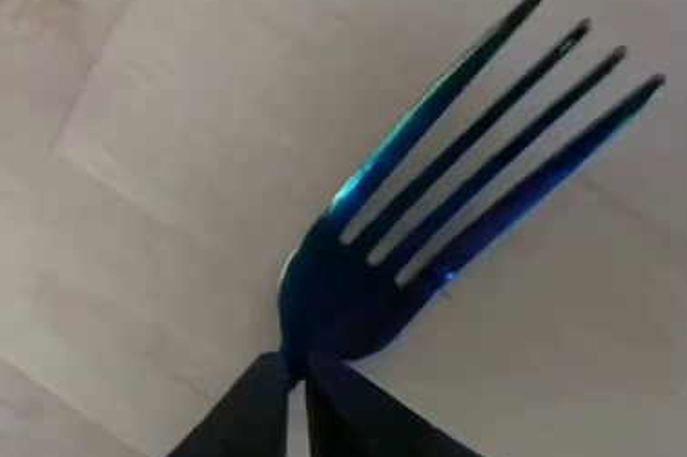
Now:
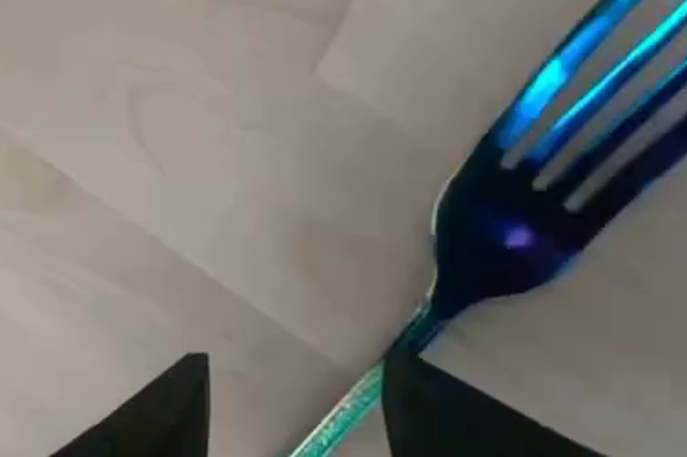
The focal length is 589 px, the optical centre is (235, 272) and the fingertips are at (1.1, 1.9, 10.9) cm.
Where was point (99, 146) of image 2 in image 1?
out of view
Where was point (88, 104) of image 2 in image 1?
out of view
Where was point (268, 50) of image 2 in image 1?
[10, 127]
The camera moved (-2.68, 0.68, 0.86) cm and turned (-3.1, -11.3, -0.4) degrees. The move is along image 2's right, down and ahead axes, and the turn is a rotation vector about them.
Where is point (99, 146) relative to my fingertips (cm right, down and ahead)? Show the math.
In image 1: out of view, so can't triangulate
Depth ≈ 13.1 cm
Right of the camera = (x − centre x) × depth / focal length = (99 − 235) × 13.1 / 589 = -3.0 cm
Down from the camera = (y − centre y) × depth / focal length = (146 − 272) × 13.1 / 589 = -2.8 cm
From the fingertips = (right, down, depth) − fingertips = (-3.0, -2.8, 13.1) − (1.1, 1.9, 10.9) = (-4.1, -4.7, 2.2) cm
Between the fingers? no
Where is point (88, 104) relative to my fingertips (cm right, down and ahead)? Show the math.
In image 1: out of view, so can't triangulate
Depth ≈ 12.9 cm
Right of the camera = (x − centre x) × depth / focal length = (88 − 235) × 12.9 / 589 = -3.2 cm
Down from the camera = (y − centre y) × depth / focal length = (104 − 272) × 12.9 / 589 = -3.7 cm
From the fingertips = (right, down, depth) − fingertips = (-3.2, -3.7, 12.9) − (1.1, 1.9, 10.9) = (-4.3, -5.6, 2.0) cm
Between the fingers? no
